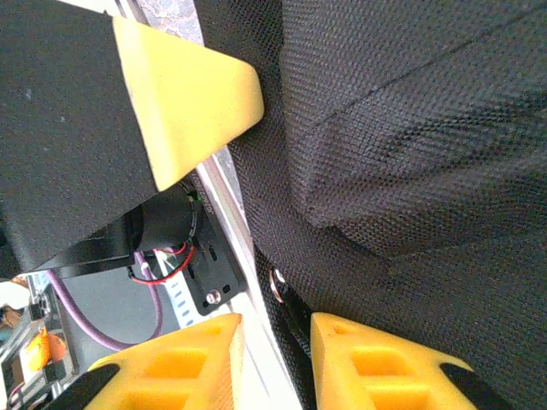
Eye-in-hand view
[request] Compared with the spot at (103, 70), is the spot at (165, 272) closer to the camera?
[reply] No
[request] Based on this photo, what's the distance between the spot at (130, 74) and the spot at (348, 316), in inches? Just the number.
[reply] 3.0
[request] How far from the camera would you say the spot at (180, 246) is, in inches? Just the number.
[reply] 12.9
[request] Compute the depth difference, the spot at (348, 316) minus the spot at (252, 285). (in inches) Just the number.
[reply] -8.1
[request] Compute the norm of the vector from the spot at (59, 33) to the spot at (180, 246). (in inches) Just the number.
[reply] 11.2
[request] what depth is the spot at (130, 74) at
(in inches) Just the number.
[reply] 2.5
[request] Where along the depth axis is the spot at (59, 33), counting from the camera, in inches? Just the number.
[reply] 2.3
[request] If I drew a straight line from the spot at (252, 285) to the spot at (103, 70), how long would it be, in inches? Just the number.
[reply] 9.9
